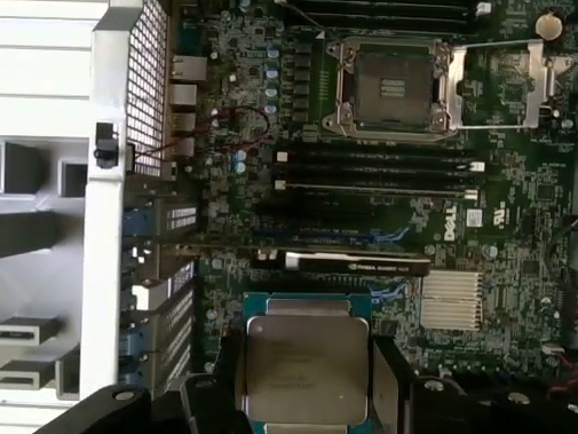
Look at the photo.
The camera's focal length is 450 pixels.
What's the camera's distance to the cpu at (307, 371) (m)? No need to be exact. Roughly 0.16 metres
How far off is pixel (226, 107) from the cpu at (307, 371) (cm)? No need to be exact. Roughly 23 centimetres
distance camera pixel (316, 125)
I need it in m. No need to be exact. Roughly 0.34 metres
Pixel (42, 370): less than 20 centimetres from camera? No
